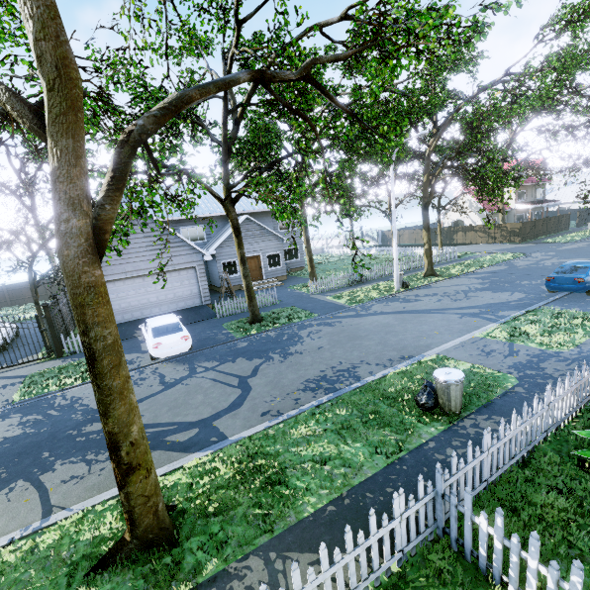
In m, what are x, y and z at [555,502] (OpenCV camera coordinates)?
(4.02, 3.21, 4.80)

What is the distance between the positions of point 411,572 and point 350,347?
27.0ft

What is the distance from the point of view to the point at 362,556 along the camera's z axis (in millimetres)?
3853

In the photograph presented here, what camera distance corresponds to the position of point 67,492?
21.5 feet

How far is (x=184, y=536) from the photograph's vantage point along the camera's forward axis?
16.9 feet

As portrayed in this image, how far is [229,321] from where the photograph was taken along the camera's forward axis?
17.6 meters

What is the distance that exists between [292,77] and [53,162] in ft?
13.6

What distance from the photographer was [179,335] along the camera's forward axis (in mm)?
13179

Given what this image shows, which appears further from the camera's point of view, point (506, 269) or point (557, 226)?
point (557, 226)

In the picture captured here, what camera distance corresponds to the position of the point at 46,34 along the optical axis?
3.66 meters

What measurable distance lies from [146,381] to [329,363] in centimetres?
668

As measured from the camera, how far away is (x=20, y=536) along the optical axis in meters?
5.60

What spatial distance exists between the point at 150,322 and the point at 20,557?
946cm

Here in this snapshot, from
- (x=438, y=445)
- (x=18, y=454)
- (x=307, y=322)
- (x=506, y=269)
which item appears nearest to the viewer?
(x=438, y=445)

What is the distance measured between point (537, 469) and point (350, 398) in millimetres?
4249

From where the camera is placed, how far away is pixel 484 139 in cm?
3439

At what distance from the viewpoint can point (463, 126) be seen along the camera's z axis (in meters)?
14.4

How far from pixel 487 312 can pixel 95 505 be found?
50.7ft

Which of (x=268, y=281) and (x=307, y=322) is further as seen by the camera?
(x=268, y=281)

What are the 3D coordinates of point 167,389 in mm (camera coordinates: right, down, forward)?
(-4293, 3210, 10614)

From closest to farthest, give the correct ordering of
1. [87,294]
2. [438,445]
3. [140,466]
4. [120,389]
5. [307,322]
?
[87,294] → [120,389] → [140,466] → [438,445] → [307,322]

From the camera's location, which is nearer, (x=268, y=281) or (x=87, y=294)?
(x=87, y=294)

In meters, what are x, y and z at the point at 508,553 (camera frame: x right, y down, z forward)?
(2.81, 3.42, 4.09)
